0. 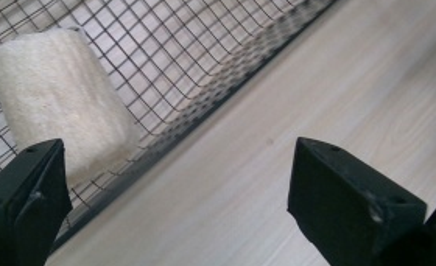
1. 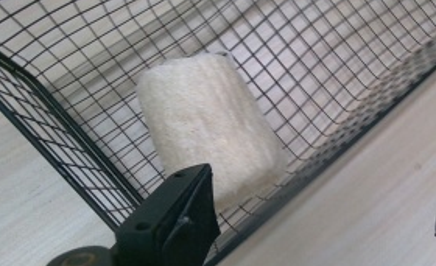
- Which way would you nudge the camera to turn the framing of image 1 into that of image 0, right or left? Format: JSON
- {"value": "right"}
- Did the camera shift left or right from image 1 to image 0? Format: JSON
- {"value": "right"}
